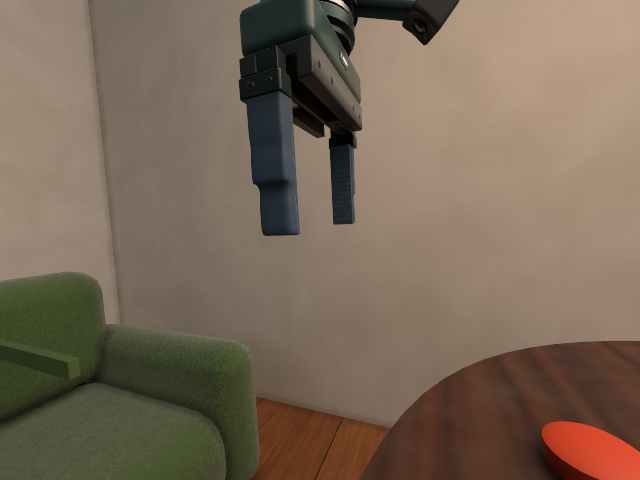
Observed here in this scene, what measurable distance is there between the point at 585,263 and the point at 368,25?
1.274 m

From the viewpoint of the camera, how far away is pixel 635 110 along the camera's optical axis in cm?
85.5

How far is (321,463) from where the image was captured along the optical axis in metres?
1.080

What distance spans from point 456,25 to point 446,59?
4.87 inches

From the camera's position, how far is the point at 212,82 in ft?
4.954

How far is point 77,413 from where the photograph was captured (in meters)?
0.965

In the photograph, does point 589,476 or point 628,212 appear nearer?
point 589,476

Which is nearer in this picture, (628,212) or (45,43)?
(628,212)

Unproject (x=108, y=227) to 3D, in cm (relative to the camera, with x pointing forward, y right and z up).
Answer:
(195.2, -156.6, 9.3)

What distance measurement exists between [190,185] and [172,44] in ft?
2.828

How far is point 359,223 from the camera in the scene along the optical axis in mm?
1233

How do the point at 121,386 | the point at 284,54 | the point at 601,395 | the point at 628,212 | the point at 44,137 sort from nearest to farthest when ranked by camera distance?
the point at 284,54 < the point at 601,395 < the point at 628,212 < the point at 121,386 < the point at 44,137

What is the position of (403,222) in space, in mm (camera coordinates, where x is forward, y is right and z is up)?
(1156, 366, 77)

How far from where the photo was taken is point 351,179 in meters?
0.253

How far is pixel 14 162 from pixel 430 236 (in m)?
2.309

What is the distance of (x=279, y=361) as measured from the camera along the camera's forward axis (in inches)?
57.49

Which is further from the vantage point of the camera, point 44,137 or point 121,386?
point 44,137

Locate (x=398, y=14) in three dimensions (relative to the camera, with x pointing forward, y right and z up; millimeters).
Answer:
(181, 54, 155)

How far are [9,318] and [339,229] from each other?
1.273 meters

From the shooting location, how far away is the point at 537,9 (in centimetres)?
93.3

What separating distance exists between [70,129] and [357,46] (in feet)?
6.348

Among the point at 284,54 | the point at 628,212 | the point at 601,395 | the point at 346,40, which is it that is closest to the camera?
the point at 284,54

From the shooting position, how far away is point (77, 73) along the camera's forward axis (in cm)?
181.5
